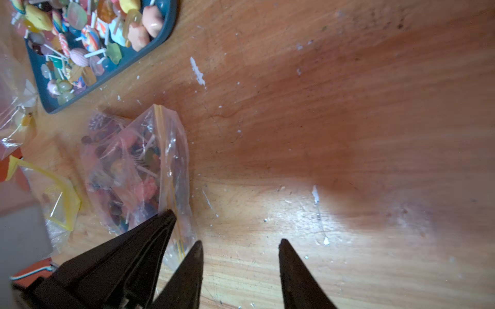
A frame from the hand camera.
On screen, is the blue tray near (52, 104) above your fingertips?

Yes.

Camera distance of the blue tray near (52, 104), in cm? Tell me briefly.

Approximately 32.6 centimetres.

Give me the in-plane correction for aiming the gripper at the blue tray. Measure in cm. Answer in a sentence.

Jog 36.1 centimetres left and 1.4 centimetres up.

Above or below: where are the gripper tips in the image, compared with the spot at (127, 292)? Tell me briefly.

The gripper tips appear above the spot at (127, 292) in the image.

